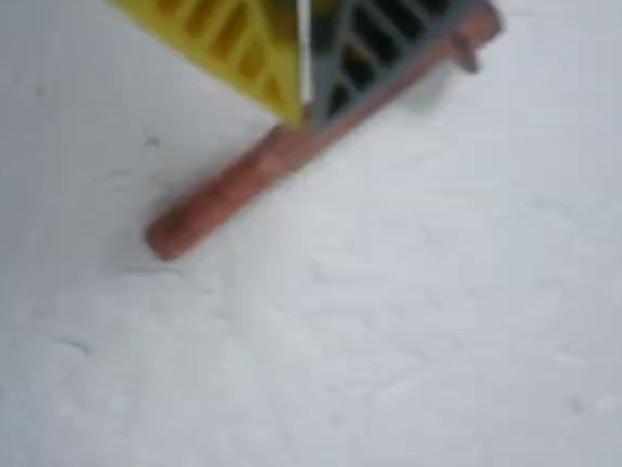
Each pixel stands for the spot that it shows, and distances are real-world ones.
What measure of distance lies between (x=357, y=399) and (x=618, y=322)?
3.85 inches

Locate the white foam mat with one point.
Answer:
(387, 345)

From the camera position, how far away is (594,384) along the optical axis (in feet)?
0.580

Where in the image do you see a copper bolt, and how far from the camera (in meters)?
(238, 185), 0.200 meters

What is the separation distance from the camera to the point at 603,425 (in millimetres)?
174

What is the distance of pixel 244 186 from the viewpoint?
0.200 metres

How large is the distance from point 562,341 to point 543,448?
3.7 centimetres

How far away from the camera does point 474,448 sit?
0.181m

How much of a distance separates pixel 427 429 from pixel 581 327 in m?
0.067

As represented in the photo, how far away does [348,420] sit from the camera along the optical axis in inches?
7.54

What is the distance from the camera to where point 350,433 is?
190mm

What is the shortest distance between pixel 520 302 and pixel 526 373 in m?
0.025

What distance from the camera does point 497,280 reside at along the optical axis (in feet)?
0.630

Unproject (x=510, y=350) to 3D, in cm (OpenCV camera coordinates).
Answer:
(7.3, 4.3, 18.5)

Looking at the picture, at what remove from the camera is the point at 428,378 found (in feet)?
0.620

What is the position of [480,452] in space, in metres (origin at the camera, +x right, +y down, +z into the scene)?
(0.060, 0.078, 0.180)
